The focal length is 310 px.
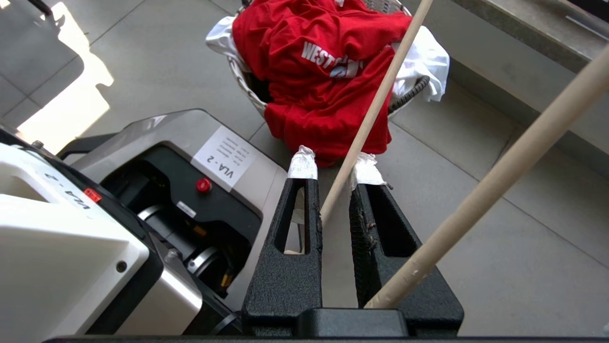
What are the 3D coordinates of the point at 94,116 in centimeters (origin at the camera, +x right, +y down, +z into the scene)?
(-61.3, -16.6, 89.5)

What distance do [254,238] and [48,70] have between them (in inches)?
35.01

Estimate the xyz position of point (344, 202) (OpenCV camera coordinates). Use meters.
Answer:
(0.101, 0.078, 0.814)

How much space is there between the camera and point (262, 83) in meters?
0.594

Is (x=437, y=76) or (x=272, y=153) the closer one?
(x=437, y=76)

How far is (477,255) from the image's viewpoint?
31.33 inches

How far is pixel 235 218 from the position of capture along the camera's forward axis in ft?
1.885

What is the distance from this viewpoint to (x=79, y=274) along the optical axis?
0.265 meters

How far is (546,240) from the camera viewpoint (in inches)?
31.54

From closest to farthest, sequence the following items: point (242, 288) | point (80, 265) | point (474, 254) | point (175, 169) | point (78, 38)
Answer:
point (80, 265)
point (242, 288)
point (175, 169)
point (474, 254)
point (78, 38)

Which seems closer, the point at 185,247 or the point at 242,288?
the point at 242,288

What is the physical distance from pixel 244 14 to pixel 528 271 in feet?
2.951

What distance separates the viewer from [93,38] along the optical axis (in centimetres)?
96.0

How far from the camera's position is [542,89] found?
30.07 inches

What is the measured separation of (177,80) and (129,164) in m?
0.420

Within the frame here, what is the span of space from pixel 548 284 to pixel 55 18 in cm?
162.0

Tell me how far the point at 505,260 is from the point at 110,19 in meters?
1.352

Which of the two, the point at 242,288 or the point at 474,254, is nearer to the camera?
the point at 242,288

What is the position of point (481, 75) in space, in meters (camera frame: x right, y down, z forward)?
(0.486, -0.270, 0.848)

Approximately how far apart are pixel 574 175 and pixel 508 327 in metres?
0.452

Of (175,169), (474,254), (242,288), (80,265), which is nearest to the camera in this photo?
(80,265)

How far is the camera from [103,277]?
28.9cm

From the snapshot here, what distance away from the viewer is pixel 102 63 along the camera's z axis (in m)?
0.938
